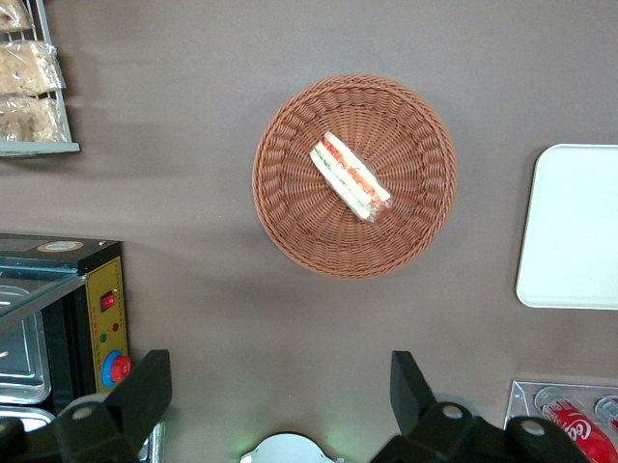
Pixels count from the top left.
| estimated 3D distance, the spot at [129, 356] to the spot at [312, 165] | 0.487 metres |
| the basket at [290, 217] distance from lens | 0.593 metres |
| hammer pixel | Not found |
